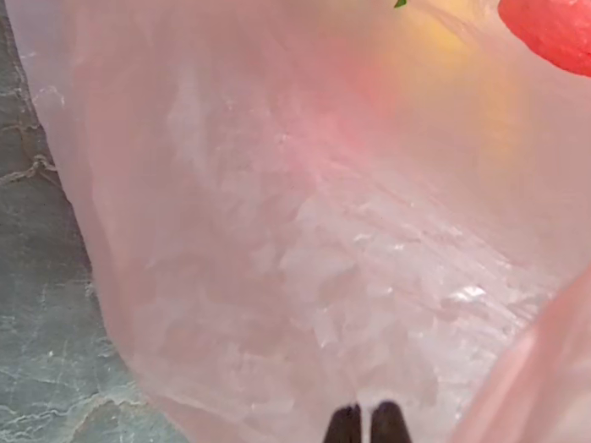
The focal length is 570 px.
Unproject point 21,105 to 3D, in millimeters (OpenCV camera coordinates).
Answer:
(-115, -49, 256)

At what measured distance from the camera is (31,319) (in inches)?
9.90

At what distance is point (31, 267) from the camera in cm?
25.3

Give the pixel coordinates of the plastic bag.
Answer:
(308, 178)

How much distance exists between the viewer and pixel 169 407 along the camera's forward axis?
0.26 meters

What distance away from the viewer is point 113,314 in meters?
0.26

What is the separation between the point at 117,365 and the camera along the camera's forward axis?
0.859 ft

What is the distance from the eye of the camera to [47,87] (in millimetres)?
256

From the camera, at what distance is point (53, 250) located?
256mm

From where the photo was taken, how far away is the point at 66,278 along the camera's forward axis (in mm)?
257
